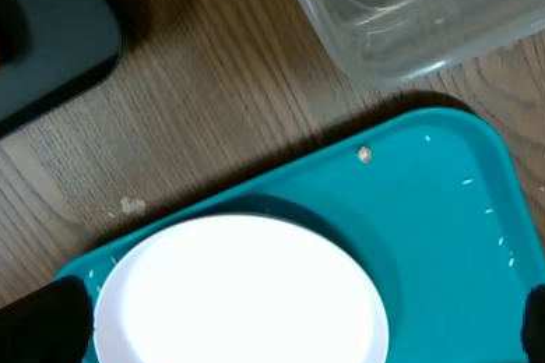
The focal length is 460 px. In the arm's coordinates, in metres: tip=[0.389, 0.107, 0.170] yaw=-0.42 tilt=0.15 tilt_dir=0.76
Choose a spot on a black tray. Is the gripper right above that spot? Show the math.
Black tray: pixel (51, 16)
Going straight down, the gripper lands at: (291, 104)
Error right in the picture ≈ -0.127 m
Error up in the picture ≈ 0.049 m
Picture right, in the arm's axes = (cos(yaw), sin(yaw)) = (cos(-0.42), sin(-0.42)) = (0.913, -0.408)
Picture up, in the arm's axes = (-sin(yaw), cos(yaw)) = (0.408, 0.913)
Move = error right × picture right + error up × picture up = -0.127 × (0.913, -0.408) + 0.049 × (0.408, 0.913) = (-0.096, 0.097) m
Target = tip + move = (0.389, 0.107) + (-0.096, 0.097) = (0.293, 0.204) m
Distance to move = √((-0.096)² + 0.097²) = 0.136 m
Lined up (within 0.02 m)? 0.136 ≥ 0.02, so no
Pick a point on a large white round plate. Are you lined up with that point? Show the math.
Large white round plate: pixel (241, 309)
Going straight down, the gripper lands at: (291, 104)
Error right in the picture ≈ -0.034 m
Error up in the picture ≈ -0.137 m
Picture right, in the arm's axes = (cos(yaw), sin(yaw)) = (cos(-0.42), sin(-0.42)) = (0.913, -0.408)
Picture up, in the arm's axes = (-sin(yaw), cos(yaw)) = (0.408, 0.913)
Move = error right × picture right + error up × picture up = -0.034 × (0.913, -0.408) + (-0.137) × (0.408, 0.913) = (-0.087, -0.111) m
Target = tip + move = (0.389, 0.107) + (-0.087, -0.111) = (0.302, -0.004) m
Distance to move = √((-0.087)² + (-0.111)²) = 0.141 m
Lined up (within 0.02 m)? 0.141 ≥ 0.02, so no
